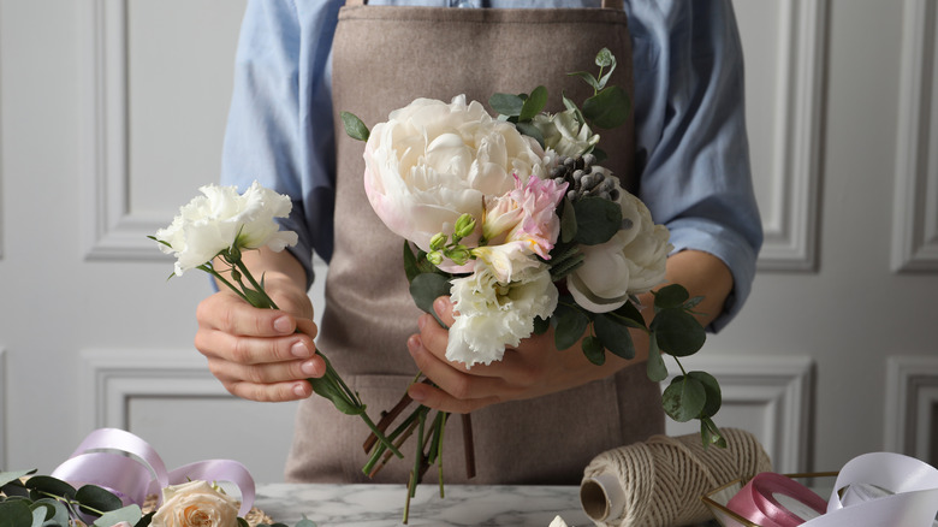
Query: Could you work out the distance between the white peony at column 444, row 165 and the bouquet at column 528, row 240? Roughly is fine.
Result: 8 cm
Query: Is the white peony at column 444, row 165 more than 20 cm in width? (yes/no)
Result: no
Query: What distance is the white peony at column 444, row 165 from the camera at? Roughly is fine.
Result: 86 cm
